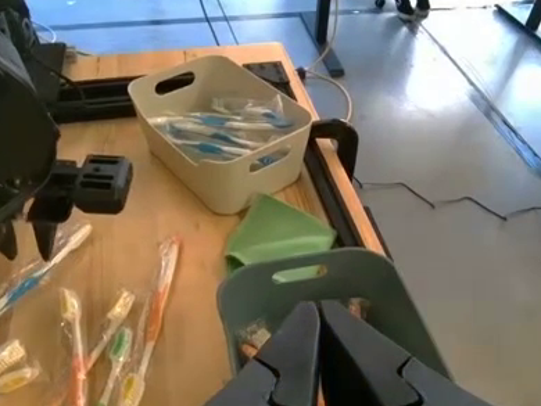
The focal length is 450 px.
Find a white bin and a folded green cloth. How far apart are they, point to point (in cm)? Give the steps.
White bin: pixel (224, 129), depth ≈ 51.0 cm
Folded green cloth: pixel (279, 229), depth ≈ 46.7 cm
Gap across the image ≈ 13.1 cm
Depth gap = 51.0 - 46.7 = 4.3 cm
Distance = sqrt(gap across the image^2 + depth gap^2) = sqrt(13.1^2 + 4.3^2) = 13.8 cm
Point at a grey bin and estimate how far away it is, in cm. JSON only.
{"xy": [312, 284], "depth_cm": 37.7}
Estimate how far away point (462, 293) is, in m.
1.465
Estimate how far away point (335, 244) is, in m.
0.465
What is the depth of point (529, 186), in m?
1.829
